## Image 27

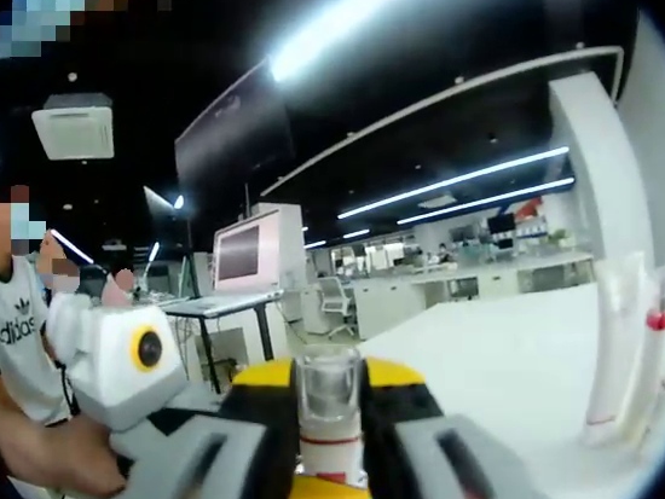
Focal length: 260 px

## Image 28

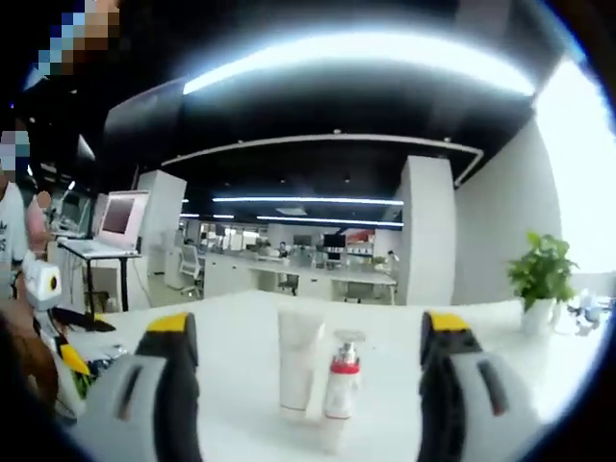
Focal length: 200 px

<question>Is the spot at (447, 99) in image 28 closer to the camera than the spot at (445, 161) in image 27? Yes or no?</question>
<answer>Yes.</answer>
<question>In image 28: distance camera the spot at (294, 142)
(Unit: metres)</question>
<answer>3.004m.</answer>
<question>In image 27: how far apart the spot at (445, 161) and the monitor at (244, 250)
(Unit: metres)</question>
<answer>3.966m.</answer>
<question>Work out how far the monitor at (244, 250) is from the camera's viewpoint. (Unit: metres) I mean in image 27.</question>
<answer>0.769m.</answer>
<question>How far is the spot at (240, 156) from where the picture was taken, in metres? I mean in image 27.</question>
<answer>0.681m.</answer>
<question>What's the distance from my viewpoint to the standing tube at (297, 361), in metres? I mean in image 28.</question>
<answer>0.212m.</answer>
